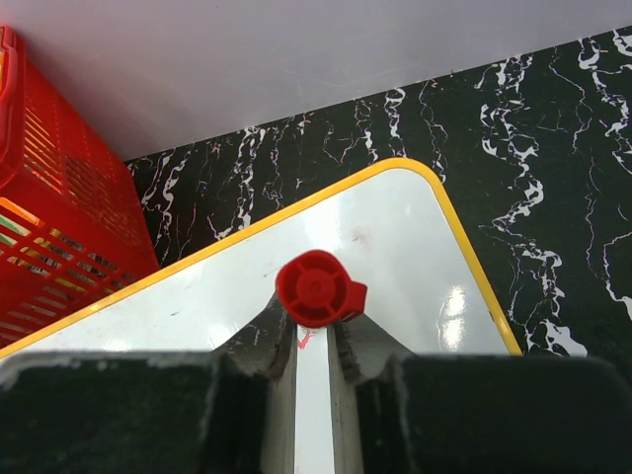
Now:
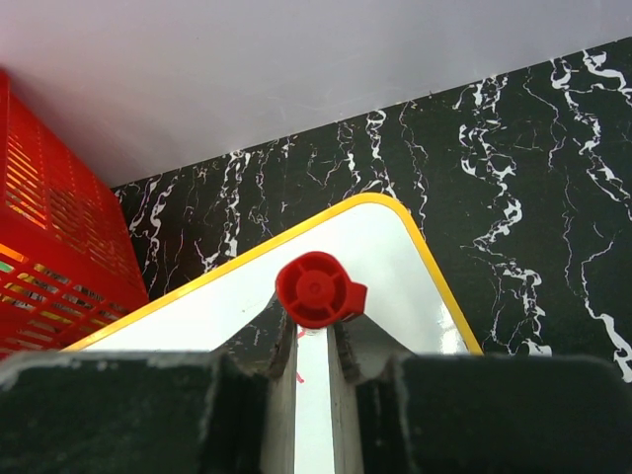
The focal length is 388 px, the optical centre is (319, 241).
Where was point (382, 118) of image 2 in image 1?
[401, 96]
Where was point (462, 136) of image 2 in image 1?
[484, 116]
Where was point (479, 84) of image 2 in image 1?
[502, 63]
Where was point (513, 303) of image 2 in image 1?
[532, 284]
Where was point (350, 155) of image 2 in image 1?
[367, 133]
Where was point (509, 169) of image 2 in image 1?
[531, 150]
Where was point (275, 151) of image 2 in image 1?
[290, 128]
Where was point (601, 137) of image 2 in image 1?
[629, 119]
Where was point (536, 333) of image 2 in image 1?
[555, 314]
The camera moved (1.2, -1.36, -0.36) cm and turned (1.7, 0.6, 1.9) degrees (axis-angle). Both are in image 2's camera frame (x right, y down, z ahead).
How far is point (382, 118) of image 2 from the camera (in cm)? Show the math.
Same point in image 1: (401, 96)
Lens distortion: small
Without the rotation = (401, 96) rotated by (-1.7, -0.6, -1.9) degrees = (391, 107)
Parallax in y = 107 - 118 = -11 px
Pixels from centre = 107 - 241 = -134 px
Depth = (focal length * move down - pixels from centre * move ahead) / parallax = (388 * (-1.36) - (-134) * (-0.36)) / (-11) = (-527.68 - 48.24) / (-11) = -575.92 / (-11) = 52.4 cm
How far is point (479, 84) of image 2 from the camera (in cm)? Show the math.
Same point in image 1: (502, 63)
Lens distortion: small
Without the rotation = (502, 63) rotated by (-1.7, -0.6, -1.9) degrees = (489, 72)
Parallax in y = 72 - 84 = -12 px
Pixels from centre = 72 - 241 = -169 px
Depth = (focal length * move down - pixels from centre * move ahead) / parallax = (388 * (-1.36) - (-169) * (-0.36)) / (-12) = (-527.68 - 60.84) / (-12) = -588.52 / (-12) = 49.0 cm
